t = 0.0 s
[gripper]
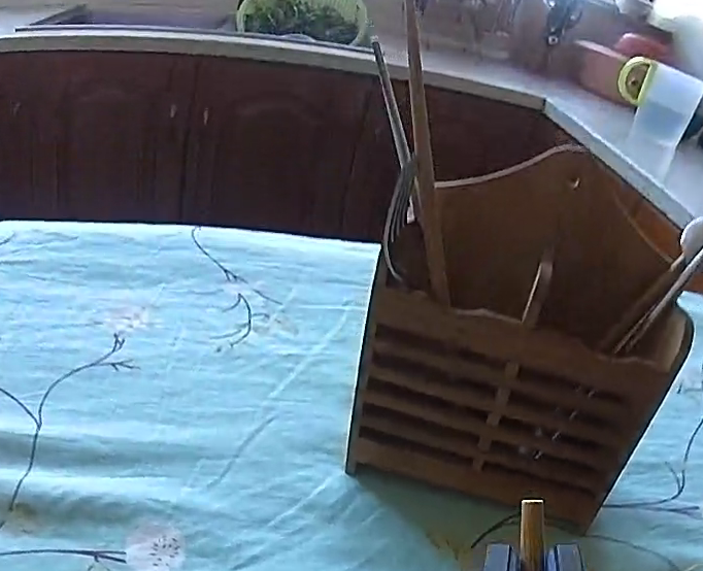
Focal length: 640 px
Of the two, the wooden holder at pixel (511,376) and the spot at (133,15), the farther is the spot at (133,15).
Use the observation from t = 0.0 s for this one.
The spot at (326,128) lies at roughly 1272 mm from the camera.
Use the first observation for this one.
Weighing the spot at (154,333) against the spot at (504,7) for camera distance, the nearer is the spot at (154,333).
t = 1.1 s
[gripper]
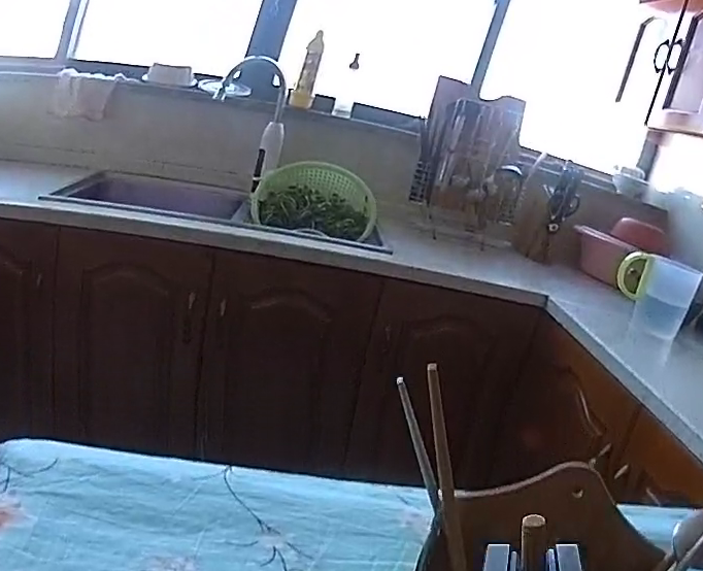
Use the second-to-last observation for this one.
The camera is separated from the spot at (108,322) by 421 mm.
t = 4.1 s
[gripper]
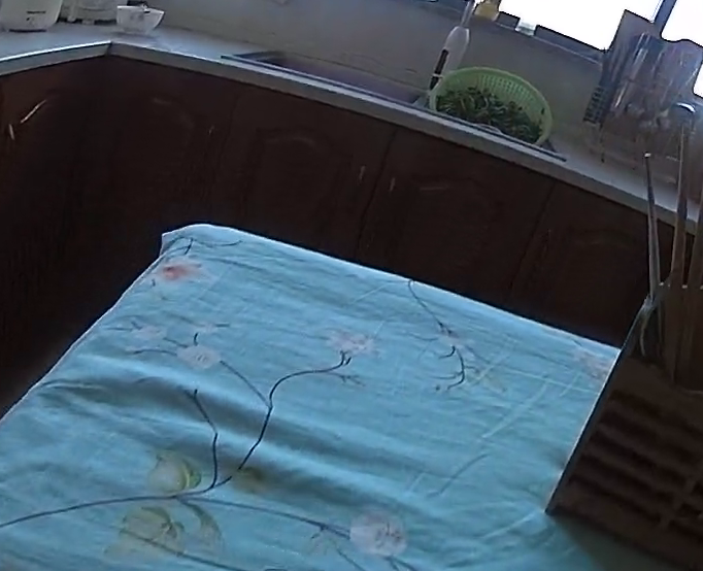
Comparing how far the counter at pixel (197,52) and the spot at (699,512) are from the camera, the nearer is the spot at (699,512).
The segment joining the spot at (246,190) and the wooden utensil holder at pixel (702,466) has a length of 1214 mm.
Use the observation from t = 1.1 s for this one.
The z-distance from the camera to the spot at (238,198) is 1643 mm.
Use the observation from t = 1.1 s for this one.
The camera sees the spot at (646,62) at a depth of 1626 mm.
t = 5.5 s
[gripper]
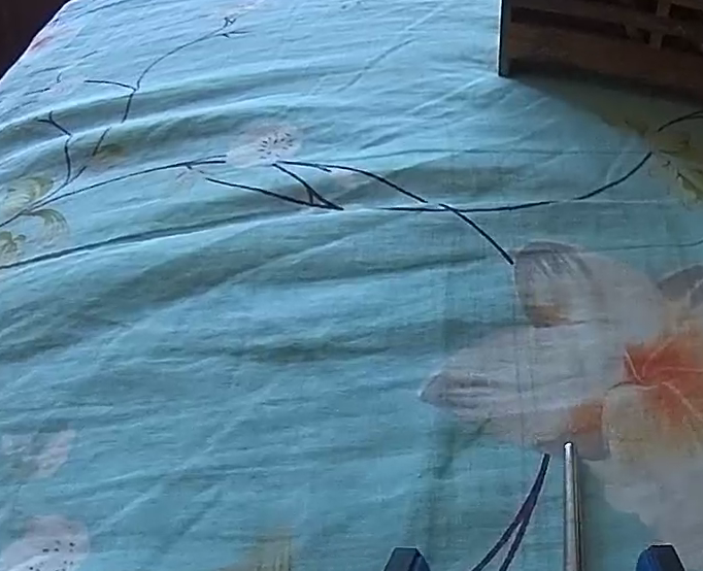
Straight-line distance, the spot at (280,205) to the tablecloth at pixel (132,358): 73 mm.
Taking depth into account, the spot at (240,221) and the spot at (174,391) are 70 mm apart.
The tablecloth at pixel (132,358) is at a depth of 175 mm.
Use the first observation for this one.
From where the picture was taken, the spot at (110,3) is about 1546 mm away.
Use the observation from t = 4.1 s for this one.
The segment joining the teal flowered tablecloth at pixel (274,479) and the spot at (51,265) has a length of 1280 mm.
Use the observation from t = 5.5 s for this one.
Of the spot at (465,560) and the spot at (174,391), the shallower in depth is the spot at (465,560).
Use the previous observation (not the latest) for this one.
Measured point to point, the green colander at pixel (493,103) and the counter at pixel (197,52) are 723 mm apart.
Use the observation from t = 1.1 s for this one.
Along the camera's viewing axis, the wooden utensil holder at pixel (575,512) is 324 mm out.
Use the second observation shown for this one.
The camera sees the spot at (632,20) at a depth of 1747 mm.
